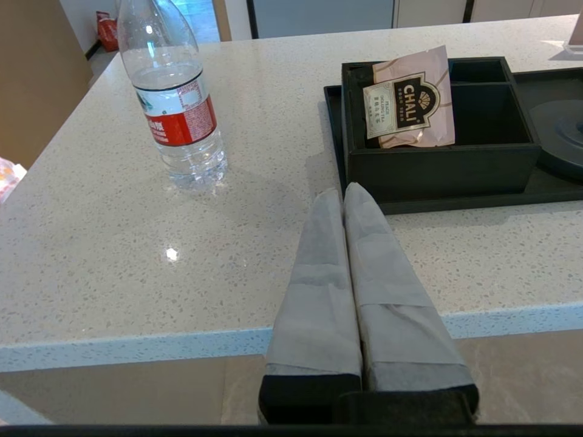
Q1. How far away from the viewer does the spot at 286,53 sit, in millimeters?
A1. The camera is 669 millimeters from the spot at 286,53.

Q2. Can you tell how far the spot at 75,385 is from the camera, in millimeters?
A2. About 403 millimeters from the camera.

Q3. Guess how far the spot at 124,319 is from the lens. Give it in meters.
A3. It's about 0.32 meters away.

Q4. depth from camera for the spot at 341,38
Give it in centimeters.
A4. The spot at 341,38 sits about 70 centimeters away.

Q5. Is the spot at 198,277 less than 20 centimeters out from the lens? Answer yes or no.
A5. No.

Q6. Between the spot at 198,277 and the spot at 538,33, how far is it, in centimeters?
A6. I'd say 69 centimeters.

